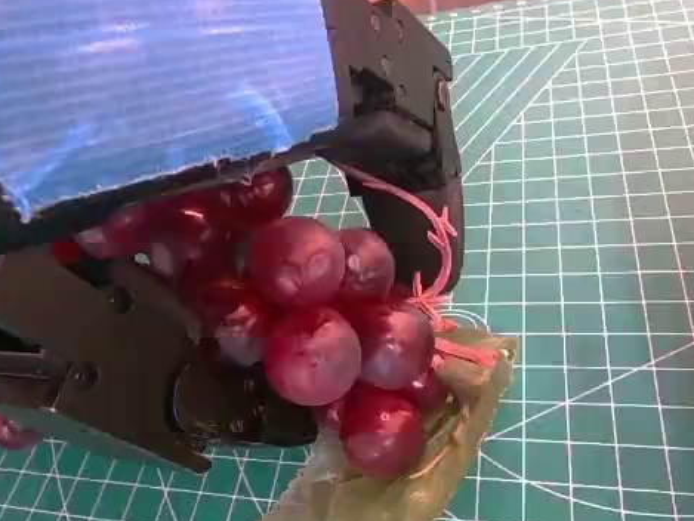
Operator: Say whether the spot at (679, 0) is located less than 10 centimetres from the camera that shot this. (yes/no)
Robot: no
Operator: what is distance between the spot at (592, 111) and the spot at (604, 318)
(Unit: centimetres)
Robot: About 8.9 centimetres apart.
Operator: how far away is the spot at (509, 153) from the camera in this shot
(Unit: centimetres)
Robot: Its depth is about 19.7 centimetres.
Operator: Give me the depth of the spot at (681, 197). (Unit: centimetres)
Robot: Approximately 16.5 centimetres.
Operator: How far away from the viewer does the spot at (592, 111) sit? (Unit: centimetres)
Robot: Its depth is about 20.1 centimetres.
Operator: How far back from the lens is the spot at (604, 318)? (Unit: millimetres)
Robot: Looks like 144 millimetres.
